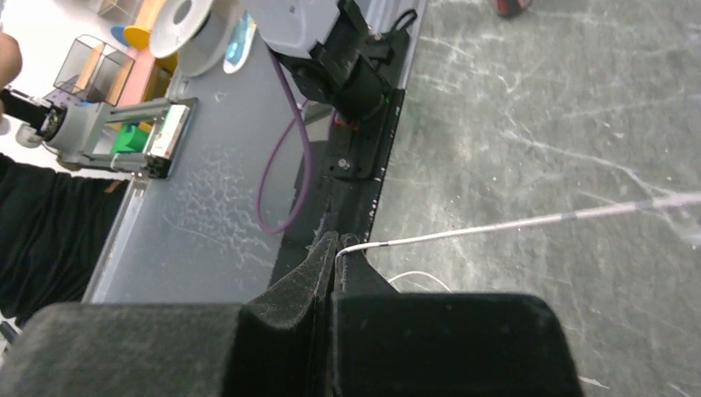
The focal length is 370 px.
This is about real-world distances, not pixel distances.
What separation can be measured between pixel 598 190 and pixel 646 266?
65mm

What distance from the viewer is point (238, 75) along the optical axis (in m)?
0.65

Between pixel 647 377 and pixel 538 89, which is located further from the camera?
pixel 538 89

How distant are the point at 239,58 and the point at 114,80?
1931 millimetres

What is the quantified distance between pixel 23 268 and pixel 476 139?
1027 mm

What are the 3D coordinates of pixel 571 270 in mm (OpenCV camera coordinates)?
(173, 56, 286)

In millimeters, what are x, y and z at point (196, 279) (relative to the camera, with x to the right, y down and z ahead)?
(-217, 115, 526)

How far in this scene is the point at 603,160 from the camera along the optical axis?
29.9 centimetres

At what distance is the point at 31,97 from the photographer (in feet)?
2.72

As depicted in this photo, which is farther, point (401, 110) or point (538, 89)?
point (401, 110)

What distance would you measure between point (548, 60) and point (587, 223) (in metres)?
0.17

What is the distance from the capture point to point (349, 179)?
42.9 cm

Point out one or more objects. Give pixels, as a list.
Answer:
- wire [533,222]

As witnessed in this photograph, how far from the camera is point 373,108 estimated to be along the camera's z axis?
16.72 inches

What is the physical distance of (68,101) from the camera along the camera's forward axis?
6.720 feet

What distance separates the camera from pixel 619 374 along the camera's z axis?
0.822 ft

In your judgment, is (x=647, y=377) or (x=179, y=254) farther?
(x=179, y=254)

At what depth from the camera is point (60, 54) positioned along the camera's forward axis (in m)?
2.05
